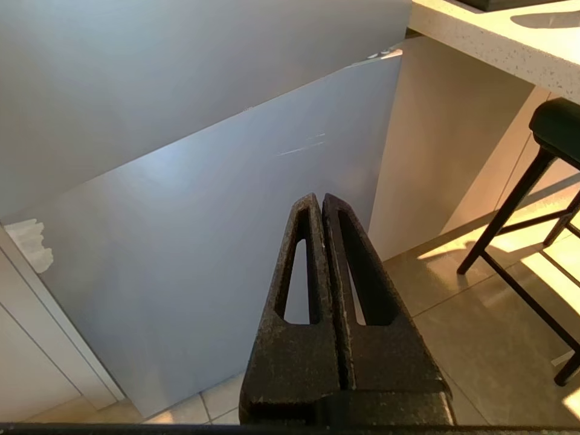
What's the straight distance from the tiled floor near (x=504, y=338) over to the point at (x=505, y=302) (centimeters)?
approximately 13 centimeters
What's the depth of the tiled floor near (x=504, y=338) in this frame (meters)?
approximately 1.13 meters
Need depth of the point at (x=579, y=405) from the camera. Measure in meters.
approximately 1.01 meters
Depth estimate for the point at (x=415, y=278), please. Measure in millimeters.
approximately 1258 millimeters
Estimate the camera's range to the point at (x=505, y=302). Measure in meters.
approximately 1.21 meters
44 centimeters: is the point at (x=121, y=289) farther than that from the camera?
yes
